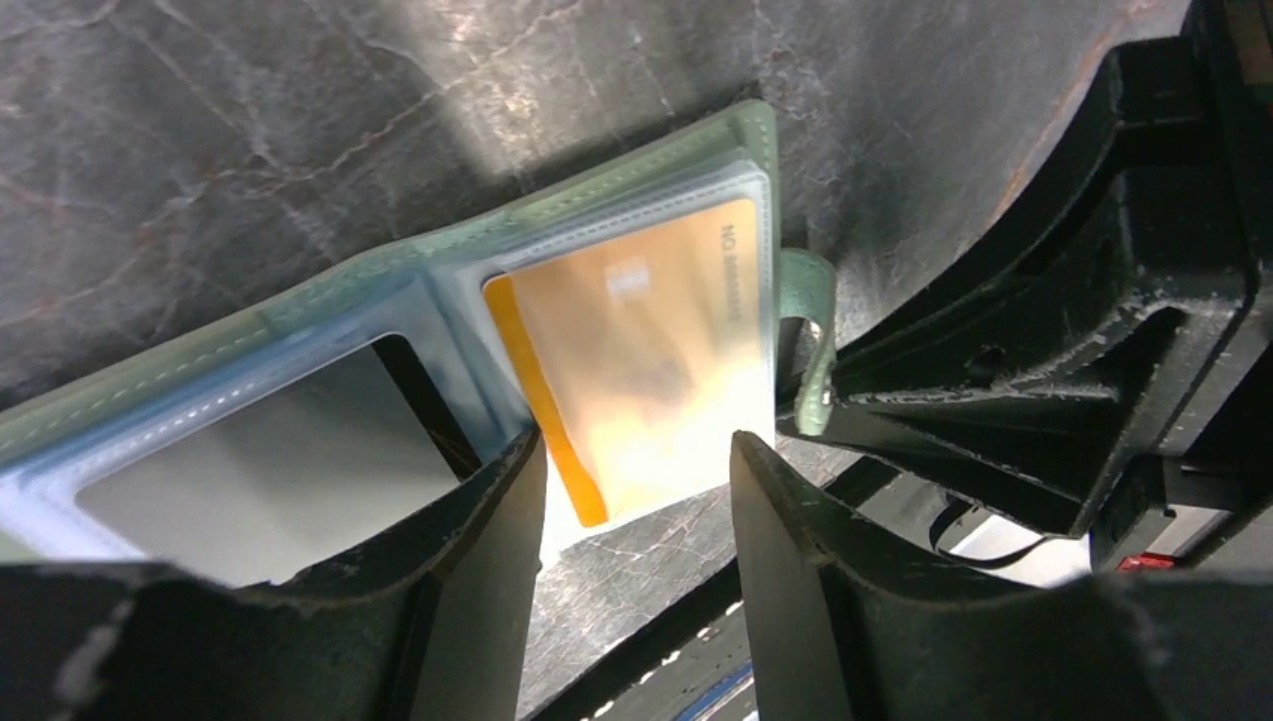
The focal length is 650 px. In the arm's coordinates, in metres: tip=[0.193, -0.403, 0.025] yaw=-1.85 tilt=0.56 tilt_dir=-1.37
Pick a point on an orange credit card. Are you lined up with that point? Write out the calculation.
Orange credit card: pixel (646, 355)
Going straight down, the gripper lands at: (628, 431)
Gap right in the picture ≈ 0.004 m
Gap up in the picture ≈ 0.022 m
Picture right, in the arm's axes = (cos(yaw), sin(yaw)) = (cos(-1.85), sin(-1.85)) = (-0.276, -0.961)
Picture up, in the arm's axes = (-sin(yaw), cos(yaw)) = (0.961, -0.276)
Move = gap right * picture right + gap up * picture up = 0.004 * (-0.276, -0.961) + 0.022 * (0.961, -0.276) = (0.020, -0.010) m
Goal = tip + move = (0.193, -0.403) + (0.020, -0.010) = (0.213, -0.413) m
Length of the move = sqrt(0.020^2 + (-0.010)^2) = 0.022 m
Lined up (within 0.02 m)? 0.022 >= 0.02, so no
